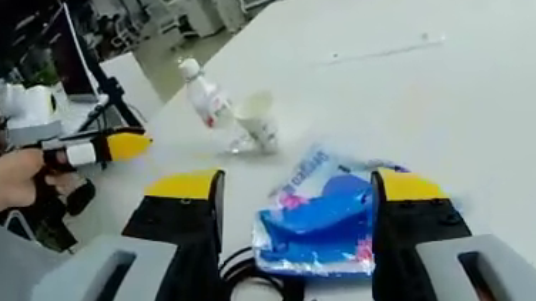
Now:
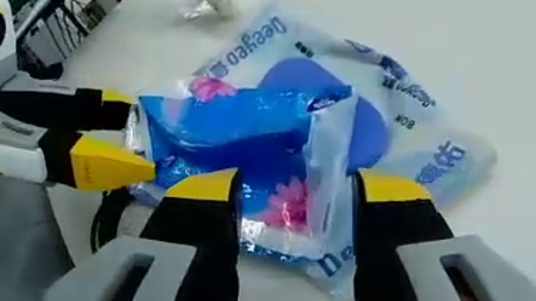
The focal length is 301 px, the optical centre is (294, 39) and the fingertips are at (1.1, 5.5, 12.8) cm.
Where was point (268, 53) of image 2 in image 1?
[320, 174]
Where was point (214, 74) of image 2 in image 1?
[287, 192]
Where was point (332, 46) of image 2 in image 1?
[364, 164]
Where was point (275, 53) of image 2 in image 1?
[325, 174]
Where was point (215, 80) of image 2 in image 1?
[291, 196]
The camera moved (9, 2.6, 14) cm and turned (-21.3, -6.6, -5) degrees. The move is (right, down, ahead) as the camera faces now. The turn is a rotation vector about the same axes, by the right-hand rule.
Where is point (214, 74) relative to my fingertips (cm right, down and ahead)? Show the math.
Match in image 1: (287, 192)
Lens distortion: large, but it has little effect on this depth
Without the rotation = (287, 192) rotated by (21.3, 6.6, 5) degrees = (314, 69)
Parallax in x = 314 - 214 = 100 px
Pixels from centre = 314 - 294 = 20 px
Depth = (focal length * move right - pixels from centre * move ahead) / parallax = (301 * 9 - 20 * 14) / 100 = (2709 - 280) / 100 = 2429 / 100 = 24.3 cm
Right of the camera ≈ -6.6 cm
Down from the camera ≈ 3.0 cm
Offset = (right, down, depth) - fingertips = (-6.6, 3.0, 24.3) - (1.1, 5.5, 12.8) = (-7.7, -2.5, 11.5) cm
Between the fingers? no
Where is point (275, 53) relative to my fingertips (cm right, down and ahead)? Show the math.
Match in image 1: (325, 174)
Lens distortion: small
Without the rotation = (325, 174) rotated by (21.3, 6.6, 5) degrees = (350, 59)
Parallax in x = 350 - 275 = 75 px
Pixels from centre = 350 - 294 = 56 px
Depth = (focal length * move right - pixels from centre * move ahead) / parallax = (301 * 9 - 56 * 14) / 75 = (2709 - 784) / 75 = 1925 / 75 = 25.7 cm
Right of the camera = (x - centre x) * depth / focal length = (275 - 294) * 25.7 / 301 = -1.6 cm
Down from the camera = (y - centre y) * depth / focal length = (53 - 39) * 25.7 / 301 = 1.2 cm
Offset = (right, down, depth) - fingertips = (-1.6, 1.2, 25.7) - (1.1, 5.5, 12.8) = (-2.7, -4.3, 12.9) cm
Between the fingers? no
